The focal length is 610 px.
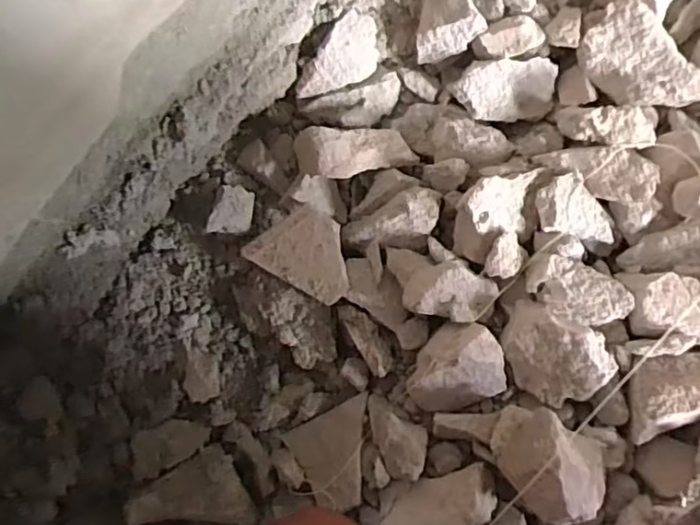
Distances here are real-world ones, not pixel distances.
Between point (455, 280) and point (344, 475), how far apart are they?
17.4 cm

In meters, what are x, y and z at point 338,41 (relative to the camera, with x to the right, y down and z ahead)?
(-0.009, -0.172, 0.473)

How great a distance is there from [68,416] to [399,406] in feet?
0.89

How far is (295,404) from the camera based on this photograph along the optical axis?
1.681 ft

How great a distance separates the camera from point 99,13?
296 mm

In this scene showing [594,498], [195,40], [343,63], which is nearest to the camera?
[195,40]

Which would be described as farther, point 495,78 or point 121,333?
point 121,333

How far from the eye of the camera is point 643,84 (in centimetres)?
45.1

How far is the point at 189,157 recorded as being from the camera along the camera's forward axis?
0.47m

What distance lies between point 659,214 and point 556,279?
102 mm

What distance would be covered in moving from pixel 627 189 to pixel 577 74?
0.11 metres

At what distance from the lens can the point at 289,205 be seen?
0.49 metres

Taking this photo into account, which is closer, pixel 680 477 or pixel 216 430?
pixel 680 477

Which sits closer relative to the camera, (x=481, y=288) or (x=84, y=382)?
(x=481, y=288)

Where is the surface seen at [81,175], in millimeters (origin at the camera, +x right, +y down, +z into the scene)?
(-160, -52, 373)

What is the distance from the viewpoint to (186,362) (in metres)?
0.52

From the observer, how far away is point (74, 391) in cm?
50.2

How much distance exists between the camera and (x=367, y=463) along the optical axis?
48.4 cm

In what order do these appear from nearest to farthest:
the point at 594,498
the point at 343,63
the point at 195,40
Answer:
the point at 195,40
the point at 594,498
the point at 343,63

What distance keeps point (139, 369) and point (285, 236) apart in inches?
6.85

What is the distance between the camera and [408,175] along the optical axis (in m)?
0.48

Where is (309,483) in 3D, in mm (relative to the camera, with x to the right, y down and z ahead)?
(-31, 172, 484)

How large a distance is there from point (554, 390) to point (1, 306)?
1.293 ft
